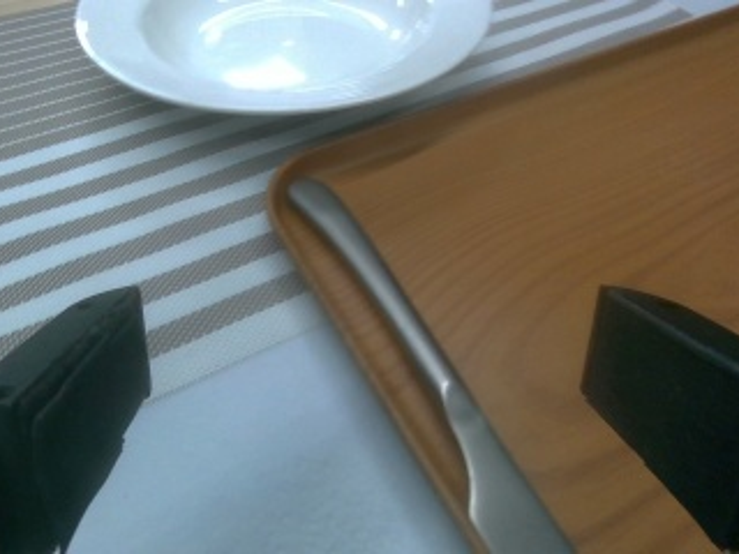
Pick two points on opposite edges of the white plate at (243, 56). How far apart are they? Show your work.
Actual size ≈ 16.9 cm
Edge pixels: (91, 56), (465, 56)
Size in pixels = 465 − 91 = 374 px
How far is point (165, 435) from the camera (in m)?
0.157
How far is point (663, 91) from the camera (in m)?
0.258
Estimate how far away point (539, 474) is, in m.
0.146
